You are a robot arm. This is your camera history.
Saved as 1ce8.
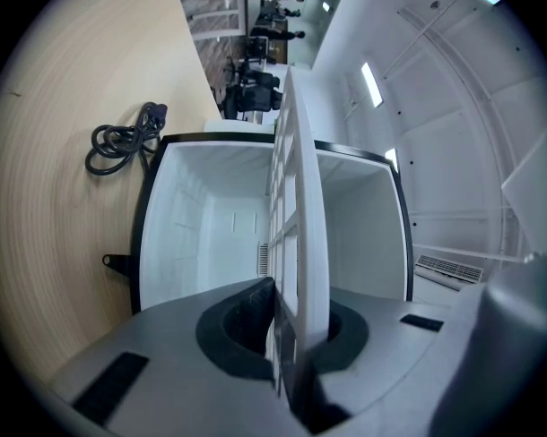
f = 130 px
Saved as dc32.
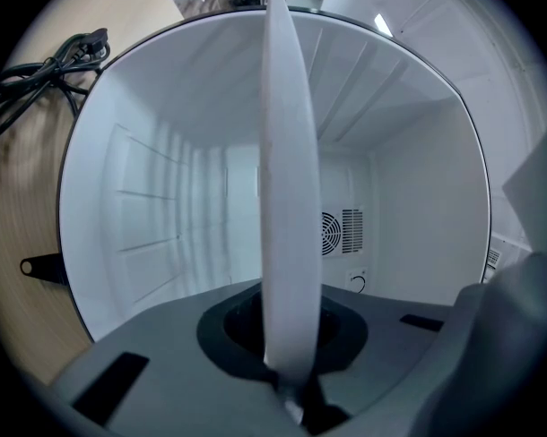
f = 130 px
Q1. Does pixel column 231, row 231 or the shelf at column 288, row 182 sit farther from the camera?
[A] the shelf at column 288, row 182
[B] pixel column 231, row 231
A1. B

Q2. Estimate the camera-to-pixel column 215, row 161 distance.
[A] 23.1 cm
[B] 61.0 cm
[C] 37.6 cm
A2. A

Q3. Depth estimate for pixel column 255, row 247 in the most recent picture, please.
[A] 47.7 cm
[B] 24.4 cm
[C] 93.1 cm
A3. B

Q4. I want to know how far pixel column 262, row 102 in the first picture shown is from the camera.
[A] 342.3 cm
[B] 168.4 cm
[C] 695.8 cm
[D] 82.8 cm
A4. B

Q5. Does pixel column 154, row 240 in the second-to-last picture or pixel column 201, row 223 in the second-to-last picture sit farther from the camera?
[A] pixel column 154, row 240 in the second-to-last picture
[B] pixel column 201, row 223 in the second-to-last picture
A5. B

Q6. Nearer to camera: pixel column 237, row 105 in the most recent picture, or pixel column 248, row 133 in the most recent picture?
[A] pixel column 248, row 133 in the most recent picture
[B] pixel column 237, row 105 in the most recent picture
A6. B

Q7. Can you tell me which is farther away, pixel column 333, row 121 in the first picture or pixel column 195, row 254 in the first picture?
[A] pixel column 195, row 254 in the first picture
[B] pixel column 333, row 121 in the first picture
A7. B

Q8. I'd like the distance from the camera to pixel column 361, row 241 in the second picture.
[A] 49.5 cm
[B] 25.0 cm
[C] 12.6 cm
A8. B

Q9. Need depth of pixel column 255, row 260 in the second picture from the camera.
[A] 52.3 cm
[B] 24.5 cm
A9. B

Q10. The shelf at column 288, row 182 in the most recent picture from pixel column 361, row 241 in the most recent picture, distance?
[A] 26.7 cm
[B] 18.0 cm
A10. A

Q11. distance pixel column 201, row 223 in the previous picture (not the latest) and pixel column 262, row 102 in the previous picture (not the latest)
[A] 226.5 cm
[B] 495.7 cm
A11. A

